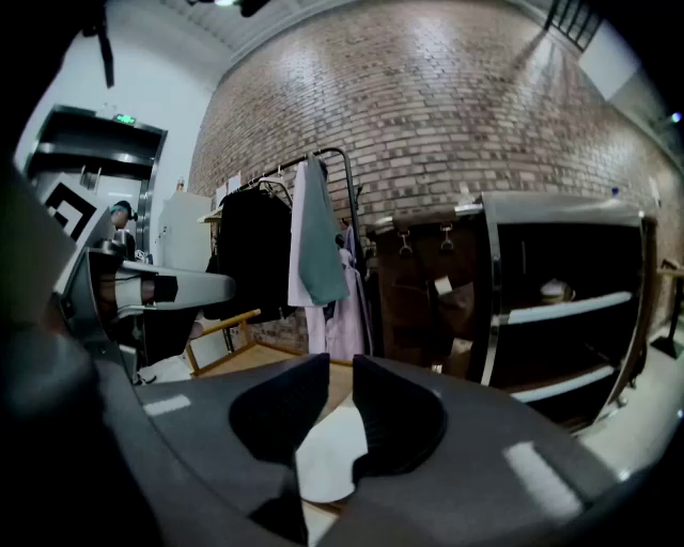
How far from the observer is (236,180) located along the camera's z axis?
1.225 meters

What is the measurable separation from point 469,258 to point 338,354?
0.511 meters

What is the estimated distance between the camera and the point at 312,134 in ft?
3.013

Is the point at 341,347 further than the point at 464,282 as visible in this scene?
Yes

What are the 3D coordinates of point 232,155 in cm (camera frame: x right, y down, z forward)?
(-114.4, -120.8, 124.5)

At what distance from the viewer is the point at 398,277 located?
43.0cm

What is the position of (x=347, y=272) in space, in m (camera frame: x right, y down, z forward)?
(0.014, 0.001, 0.553)

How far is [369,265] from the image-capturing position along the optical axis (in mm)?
876

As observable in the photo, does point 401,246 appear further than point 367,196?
No

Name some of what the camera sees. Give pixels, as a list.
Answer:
- slipper (326, 454)

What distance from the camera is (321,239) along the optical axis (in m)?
0.450

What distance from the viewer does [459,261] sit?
0.353 m

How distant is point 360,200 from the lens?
0.855 meters

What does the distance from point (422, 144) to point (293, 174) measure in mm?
834

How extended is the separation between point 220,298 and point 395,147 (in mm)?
1039

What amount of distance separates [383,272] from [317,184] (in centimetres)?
33.7

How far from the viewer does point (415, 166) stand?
729mm
